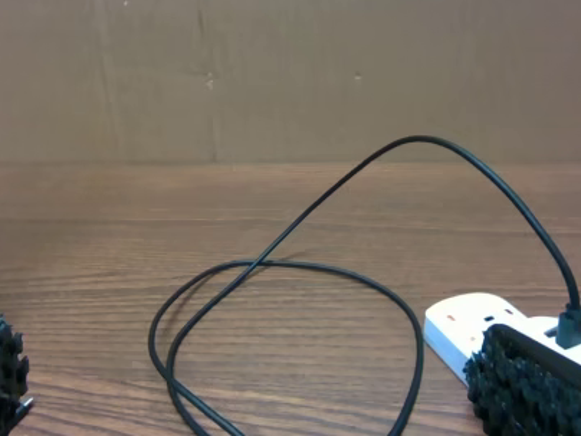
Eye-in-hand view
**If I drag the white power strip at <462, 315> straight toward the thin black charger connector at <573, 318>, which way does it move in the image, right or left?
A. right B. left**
A.

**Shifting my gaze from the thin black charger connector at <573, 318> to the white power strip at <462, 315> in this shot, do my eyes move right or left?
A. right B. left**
B.

